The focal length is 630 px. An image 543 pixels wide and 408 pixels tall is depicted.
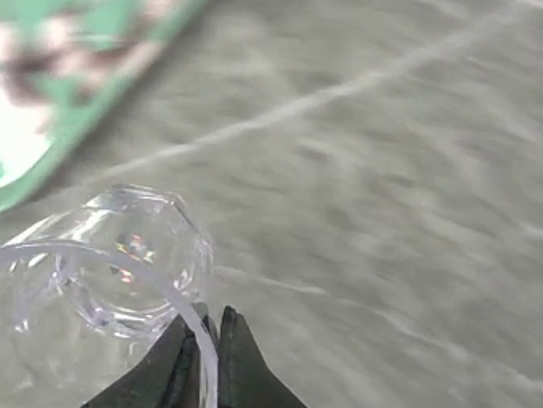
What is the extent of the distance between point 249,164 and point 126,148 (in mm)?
55

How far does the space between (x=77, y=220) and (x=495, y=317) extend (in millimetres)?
200

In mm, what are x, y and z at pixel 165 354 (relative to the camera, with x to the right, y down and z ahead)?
(-19, 26, 109)

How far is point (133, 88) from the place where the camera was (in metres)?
0.276

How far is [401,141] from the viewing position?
11.24 inches

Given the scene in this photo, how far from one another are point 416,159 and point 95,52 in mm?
148

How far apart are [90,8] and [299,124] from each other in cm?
10.1

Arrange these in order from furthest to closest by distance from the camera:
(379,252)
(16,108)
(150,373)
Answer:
(379,252), (16,108), (150,373)

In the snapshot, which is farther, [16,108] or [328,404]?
[328,404]

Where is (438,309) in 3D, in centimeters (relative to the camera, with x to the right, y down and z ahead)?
(7.8, 5.0, 29.7)

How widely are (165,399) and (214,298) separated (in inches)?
8.01

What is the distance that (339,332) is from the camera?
29.7 cm

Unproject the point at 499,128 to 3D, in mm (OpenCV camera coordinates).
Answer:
(100, -33, 287)

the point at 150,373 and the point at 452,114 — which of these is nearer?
the point at 150,373

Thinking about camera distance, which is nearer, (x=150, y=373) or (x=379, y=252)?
(x=150, y=373)

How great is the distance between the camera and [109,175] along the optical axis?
0.279 meters

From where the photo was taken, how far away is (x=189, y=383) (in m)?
0.101

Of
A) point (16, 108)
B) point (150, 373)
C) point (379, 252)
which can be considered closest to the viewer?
point (150, 373)

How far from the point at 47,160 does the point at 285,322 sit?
0.130 metres

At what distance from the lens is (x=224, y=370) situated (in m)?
0.102

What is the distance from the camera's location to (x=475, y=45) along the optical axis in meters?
0.281

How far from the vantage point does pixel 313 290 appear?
0.293 metres

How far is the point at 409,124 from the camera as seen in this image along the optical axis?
28.4 centimetres
